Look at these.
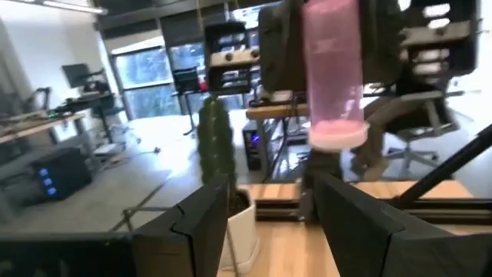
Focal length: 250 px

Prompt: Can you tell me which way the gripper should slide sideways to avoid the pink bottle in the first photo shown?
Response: left

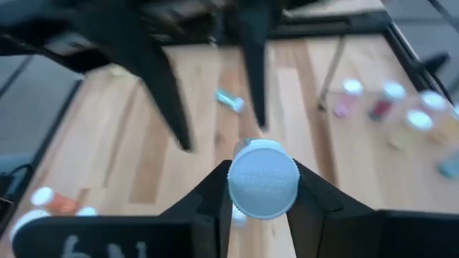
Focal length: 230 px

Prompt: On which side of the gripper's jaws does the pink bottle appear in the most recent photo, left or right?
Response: right

